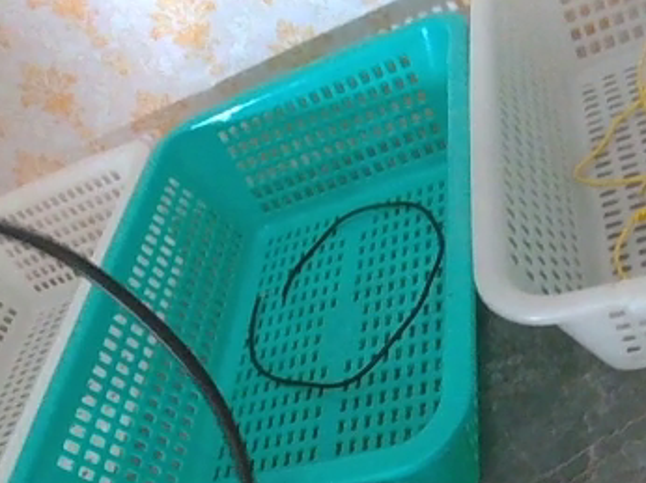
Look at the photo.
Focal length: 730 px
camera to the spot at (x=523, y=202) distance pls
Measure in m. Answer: That's 0.377 m.
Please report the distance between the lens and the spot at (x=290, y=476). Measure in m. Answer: Looks like 0.294 m.
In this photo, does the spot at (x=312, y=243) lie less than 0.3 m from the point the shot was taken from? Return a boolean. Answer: False
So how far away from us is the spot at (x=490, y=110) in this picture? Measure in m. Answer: Estimated at 0.399 m.
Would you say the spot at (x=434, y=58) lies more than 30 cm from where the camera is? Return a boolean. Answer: True
